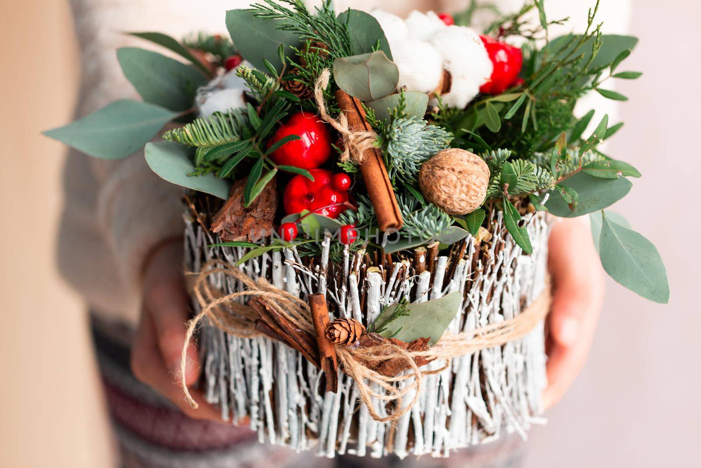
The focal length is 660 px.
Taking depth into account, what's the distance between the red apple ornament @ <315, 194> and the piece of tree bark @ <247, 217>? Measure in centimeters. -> 3.9 cm
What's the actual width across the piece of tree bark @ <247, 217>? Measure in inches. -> 1.3 in
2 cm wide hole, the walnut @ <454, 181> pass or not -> No
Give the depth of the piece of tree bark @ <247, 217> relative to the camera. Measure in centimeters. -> 35.5 cm
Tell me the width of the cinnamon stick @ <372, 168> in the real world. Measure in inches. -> 0.5 in
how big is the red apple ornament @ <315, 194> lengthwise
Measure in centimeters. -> 3.4 cm
